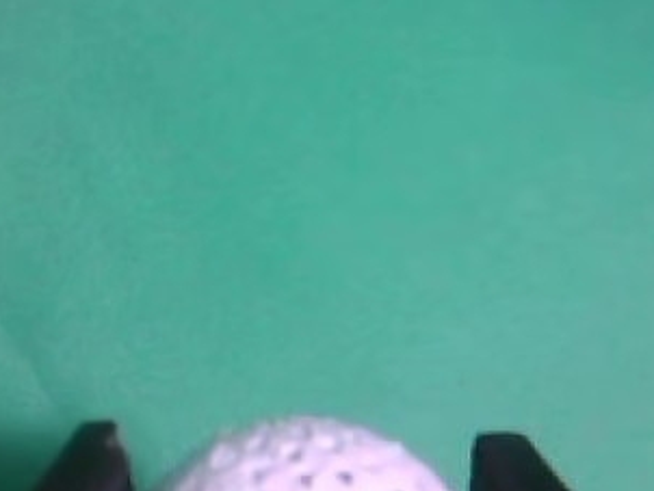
The z-distance from the camera to the green table at (x=323, y=37) is 11 inches.
Point (x=429, y=204) sits 9 inches from the camera.
Straight-line distance, point (x=239, y=286) to point (x=308, y=197): 1 inch.
The distance from point (x=505, y=195) to the green table at (x=323, y=37) is 3 inches.
Measured from the camera, point (x=388, y=167) is 10 inches away.
Point (x=570, y=141) sits 10 inches from the camera.
From where the picture was taken, point (x=187, y=124) is about 10 inches away.
